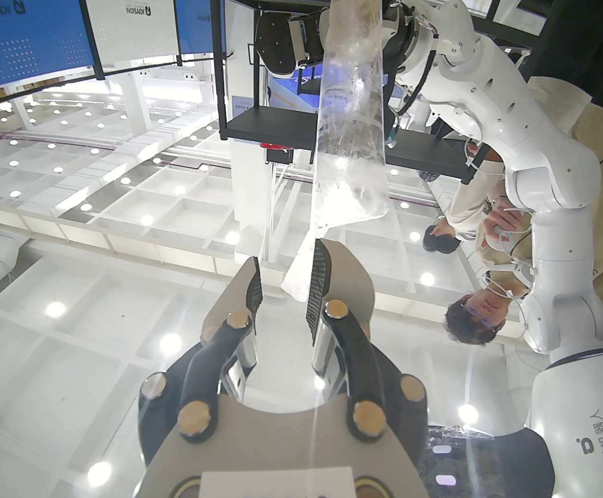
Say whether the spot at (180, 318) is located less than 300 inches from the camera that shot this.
yes

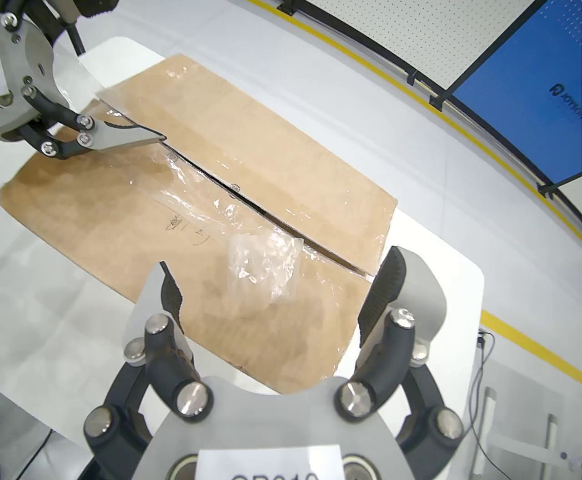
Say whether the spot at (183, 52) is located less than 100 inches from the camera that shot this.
yes

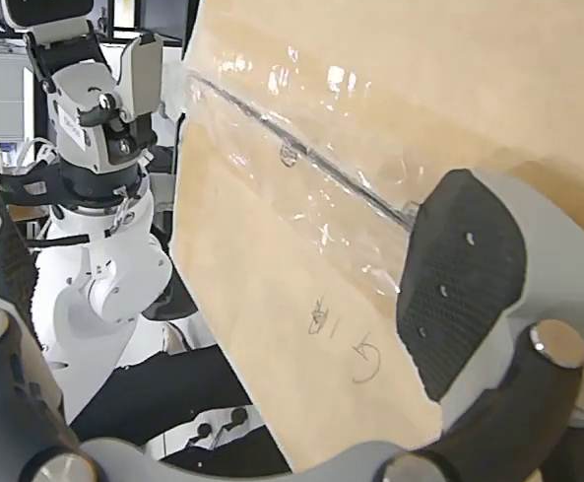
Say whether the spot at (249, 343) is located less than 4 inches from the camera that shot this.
no

